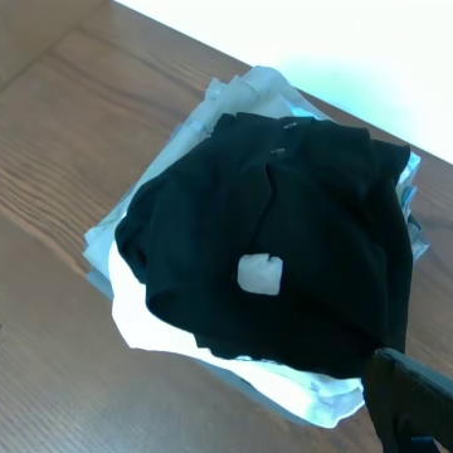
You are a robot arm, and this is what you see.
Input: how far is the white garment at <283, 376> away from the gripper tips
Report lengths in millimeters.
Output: The fingertips are 231 mm from the white garment at <283, 376>.
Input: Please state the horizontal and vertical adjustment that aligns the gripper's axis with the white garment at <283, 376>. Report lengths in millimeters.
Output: The in-plane displacement from the gripper axis to the white garment at <283, 376> amounts to 81 mm right and 157 mm down.
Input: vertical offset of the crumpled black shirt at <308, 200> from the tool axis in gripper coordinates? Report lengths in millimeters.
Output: The up/down offset of the crumpled black shirt at <308, 200> from the tool axis, in the gripper frame, is 36 mm down.
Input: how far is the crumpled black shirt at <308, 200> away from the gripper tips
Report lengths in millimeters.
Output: The fingertips are 217 mm from the crumpled black shirt at <308, 200>.
